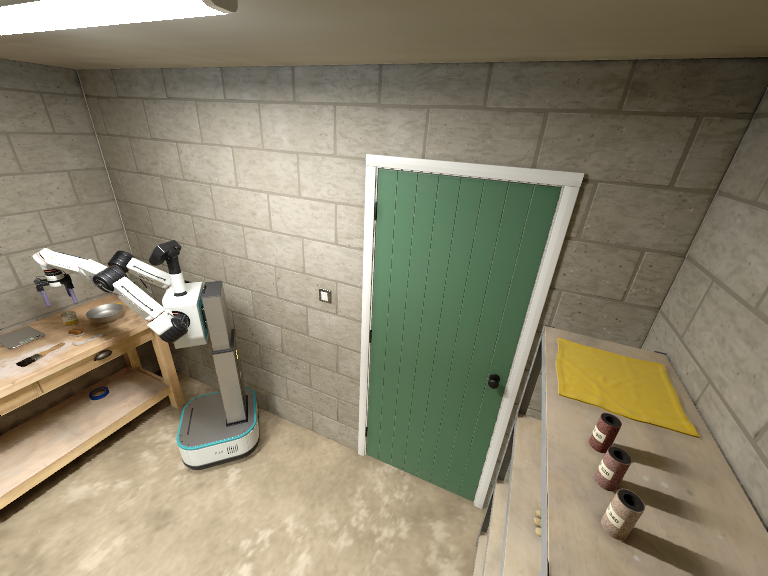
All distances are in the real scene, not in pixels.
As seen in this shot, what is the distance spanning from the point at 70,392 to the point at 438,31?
3320mm

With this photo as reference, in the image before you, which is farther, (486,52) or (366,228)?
(366,228)

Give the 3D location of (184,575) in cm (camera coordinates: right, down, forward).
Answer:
(-104.6, 150.7, 170.5)

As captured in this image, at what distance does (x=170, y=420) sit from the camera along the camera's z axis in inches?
101.36

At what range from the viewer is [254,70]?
1591 mm

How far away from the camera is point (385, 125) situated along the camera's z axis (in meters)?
1.44

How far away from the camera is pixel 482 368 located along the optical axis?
1708 millimetres

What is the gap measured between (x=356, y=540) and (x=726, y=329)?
2.01 metres

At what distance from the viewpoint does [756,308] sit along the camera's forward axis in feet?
2.62

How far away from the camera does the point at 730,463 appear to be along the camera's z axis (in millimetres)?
762

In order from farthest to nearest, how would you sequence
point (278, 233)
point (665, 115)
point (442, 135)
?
point (278, 233)
point (442, 135)
point (665, 115)

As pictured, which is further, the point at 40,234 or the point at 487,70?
the point at 40,234

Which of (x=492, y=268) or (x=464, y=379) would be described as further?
(x=464, y=379)

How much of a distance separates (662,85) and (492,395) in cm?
144.6

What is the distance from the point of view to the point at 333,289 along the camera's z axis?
6.283 feet

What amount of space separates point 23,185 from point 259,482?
2.37 meters

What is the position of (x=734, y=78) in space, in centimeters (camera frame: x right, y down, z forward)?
(104.7, -62.6, 97.2)

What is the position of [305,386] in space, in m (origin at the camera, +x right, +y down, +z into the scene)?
(-0.573, 0.719, 2.373)

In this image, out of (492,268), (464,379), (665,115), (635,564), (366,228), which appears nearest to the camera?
(635,564)

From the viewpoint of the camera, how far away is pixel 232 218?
203.1cm

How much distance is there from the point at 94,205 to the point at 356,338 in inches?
84.33

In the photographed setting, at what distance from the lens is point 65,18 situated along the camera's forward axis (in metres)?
0.72

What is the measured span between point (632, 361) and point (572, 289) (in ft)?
1.24
